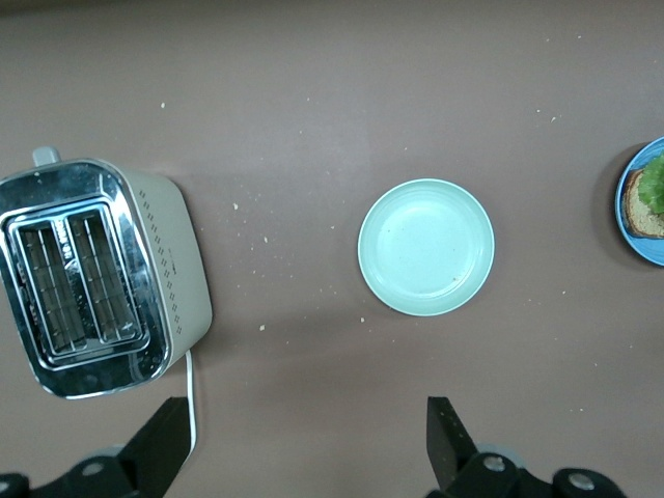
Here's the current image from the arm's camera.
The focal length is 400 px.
What depth does the camera see pixel (118, 433) at?
0.62 meters or so.
Could you check if pixel (498, 422) is closer to the camera than 0.85 meters?
Yes
Please tell me the depth of pixel (82, 236) as seen from the camera.
0.42 meters.
For the log: distance between pixel (248, 425) and pixel (572, 392)?
Approximately 0.51 meters.
Give an estimate of the distance between pixel (82, 236) and pixel (546, 255).
Around 0.61 meters, point to point.
